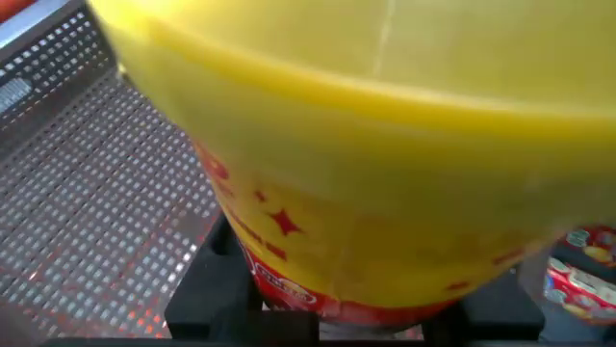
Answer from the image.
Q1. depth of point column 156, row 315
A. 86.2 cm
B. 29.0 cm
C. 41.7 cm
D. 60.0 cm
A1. B

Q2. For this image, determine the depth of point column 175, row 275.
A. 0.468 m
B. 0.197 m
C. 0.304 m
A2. C

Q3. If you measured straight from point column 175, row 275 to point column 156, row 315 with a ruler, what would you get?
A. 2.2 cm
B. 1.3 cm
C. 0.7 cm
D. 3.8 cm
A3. D

